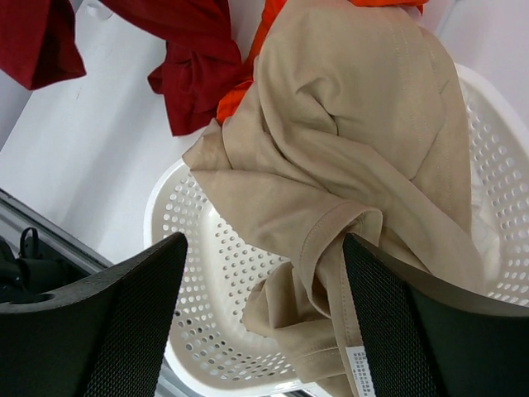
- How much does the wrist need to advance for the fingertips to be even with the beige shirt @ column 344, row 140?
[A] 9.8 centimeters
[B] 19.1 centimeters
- A
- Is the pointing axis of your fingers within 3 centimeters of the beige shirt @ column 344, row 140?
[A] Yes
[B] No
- B
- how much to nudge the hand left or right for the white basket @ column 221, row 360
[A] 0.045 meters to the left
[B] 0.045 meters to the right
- A
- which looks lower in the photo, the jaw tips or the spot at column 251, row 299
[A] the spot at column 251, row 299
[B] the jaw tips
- A
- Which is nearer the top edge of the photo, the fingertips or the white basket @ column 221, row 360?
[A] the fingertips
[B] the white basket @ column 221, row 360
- A
